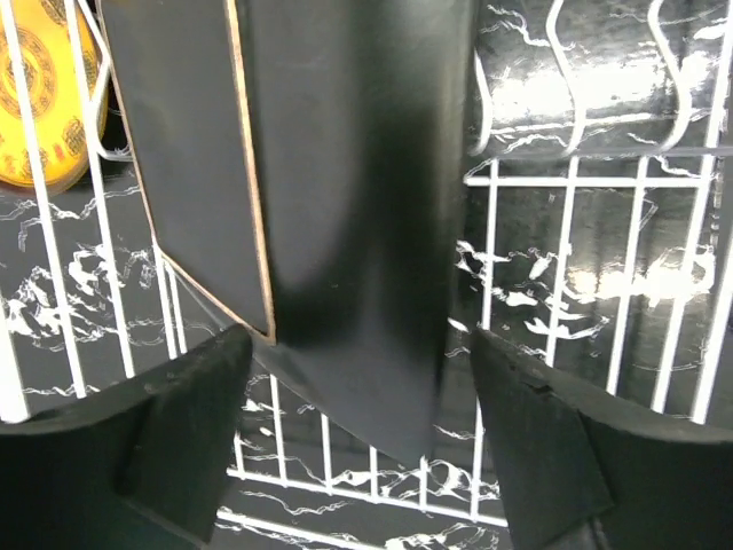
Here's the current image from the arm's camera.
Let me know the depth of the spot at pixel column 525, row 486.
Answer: Around 0.100 m.
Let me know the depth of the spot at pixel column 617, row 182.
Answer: Around 0.212 m.
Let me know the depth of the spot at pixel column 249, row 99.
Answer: Around 0.103 m.
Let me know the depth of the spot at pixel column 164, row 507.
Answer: Around 0.082 m.
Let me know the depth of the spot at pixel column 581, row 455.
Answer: Around 0.076 m.
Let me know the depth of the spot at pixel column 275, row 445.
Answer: Around 0.311 m.
